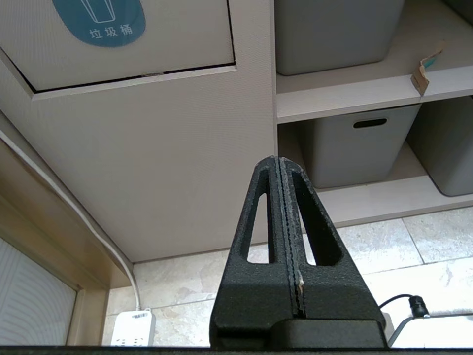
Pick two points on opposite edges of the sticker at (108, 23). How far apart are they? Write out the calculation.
Real size ≈ 9.6 cm
Opposite edges: (64, 23), (145, 23)
Apparent size = 145 − 64 = 81 px
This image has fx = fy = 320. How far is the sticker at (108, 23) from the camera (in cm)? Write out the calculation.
Depth = focal length × real size / apparent size = 320 × 9.6 / 81 = 37.9 cm
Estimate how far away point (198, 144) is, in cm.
57.4
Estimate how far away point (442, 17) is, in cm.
73.7
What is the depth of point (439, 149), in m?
0.873
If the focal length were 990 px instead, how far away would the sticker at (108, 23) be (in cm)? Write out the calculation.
Depth = focal length × real size / apparent size = 990 × 9.6 / 81 = 117.3 cm
